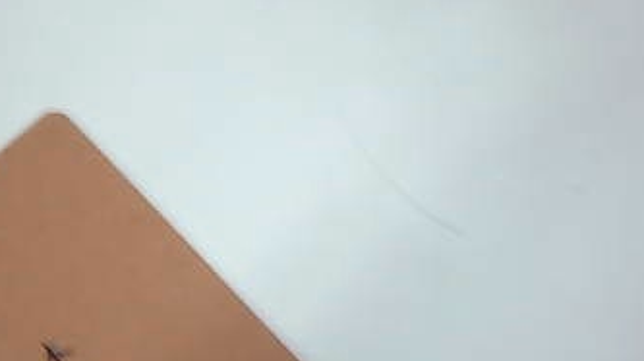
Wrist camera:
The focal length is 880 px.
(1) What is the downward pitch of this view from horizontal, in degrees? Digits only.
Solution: 73
